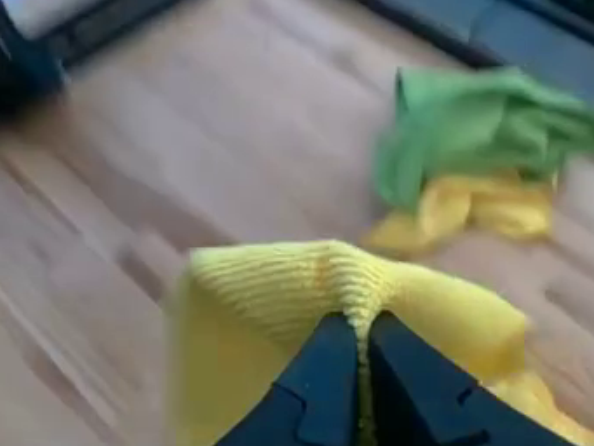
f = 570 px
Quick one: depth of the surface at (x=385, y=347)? 0.087m
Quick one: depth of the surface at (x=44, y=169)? 0.559m
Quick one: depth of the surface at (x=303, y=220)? 0.515m
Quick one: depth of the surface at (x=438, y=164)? 0.468m
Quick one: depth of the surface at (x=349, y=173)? 0.544m
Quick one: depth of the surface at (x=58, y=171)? 0.557m
